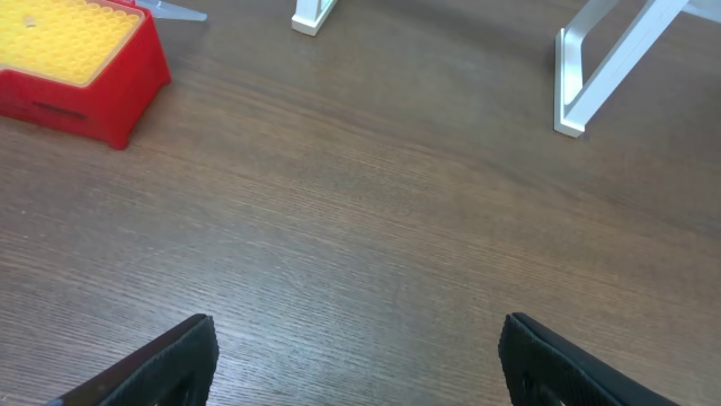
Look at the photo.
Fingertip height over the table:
14.5 cm
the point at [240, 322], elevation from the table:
0.0 cm
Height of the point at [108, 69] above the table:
5.7 cm
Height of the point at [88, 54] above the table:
5.7 cm
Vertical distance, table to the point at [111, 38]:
5.8 cm
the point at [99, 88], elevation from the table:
5.2 cm
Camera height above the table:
24.5 cm
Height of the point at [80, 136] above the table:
0.0 cm
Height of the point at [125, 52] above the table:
5.6 cm
